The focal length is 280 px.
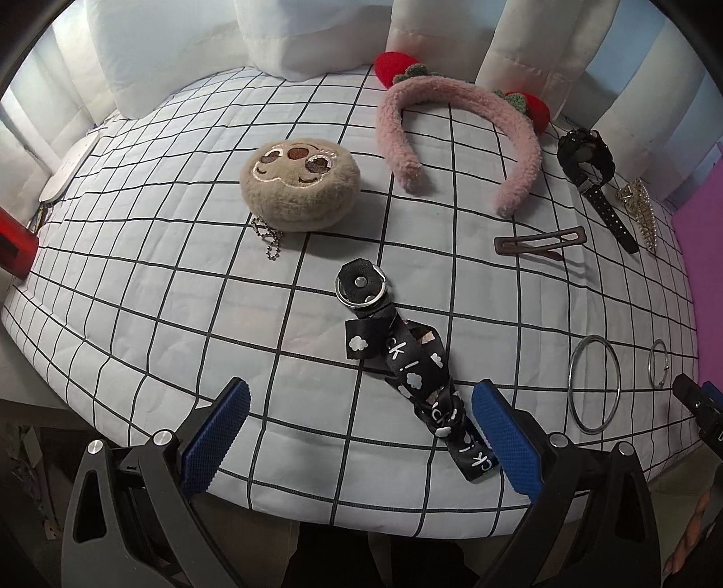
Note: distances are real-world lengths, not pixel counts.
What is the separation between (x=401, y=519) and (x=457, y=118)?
0.32m

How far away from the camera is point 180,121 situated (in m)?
0.23

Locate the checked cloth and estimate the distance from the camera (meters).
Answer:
(180,294), 0.159 meters

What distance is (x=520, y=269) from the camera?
0.544 ft

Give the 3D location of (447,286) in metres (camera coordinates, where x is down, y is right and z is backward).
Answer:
(-0.010, 0.052, -0.162)

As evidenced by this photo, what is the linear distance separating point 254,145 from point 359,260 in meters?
0.15

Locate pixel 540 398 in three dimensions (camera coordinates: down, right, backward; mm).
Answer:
(60, 113, -140)

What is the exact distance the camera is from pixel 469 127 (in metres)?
0.21

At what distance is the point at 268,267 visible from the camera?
16.5 centimetres

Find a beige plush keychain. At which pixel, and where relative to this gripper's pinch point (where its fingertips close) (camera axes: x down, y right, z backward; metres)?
[300,180], offset (-0.101, -0.033, -0.009)

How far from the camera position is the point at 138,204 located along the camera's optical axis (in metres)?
0.18

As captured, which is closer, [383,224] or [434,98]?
[383,224]

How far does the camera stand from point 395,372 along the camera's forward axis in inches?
5.31

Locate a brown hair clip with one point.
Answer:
[537,241]

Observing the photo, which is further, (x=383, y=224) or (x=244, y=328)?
(x=383, y=224)

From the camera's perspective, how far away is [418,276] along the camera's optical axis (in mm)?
164

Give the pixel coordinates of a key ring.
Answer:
(406,362)

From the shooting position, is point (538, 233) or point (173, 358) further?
point (538, 233)

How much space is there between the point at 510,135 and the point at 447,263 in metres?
0.17

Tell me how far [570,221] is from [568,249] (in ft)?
0.11

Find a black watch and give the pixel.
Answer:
[587,167]

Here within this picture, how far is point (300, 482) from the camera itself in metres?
0.12
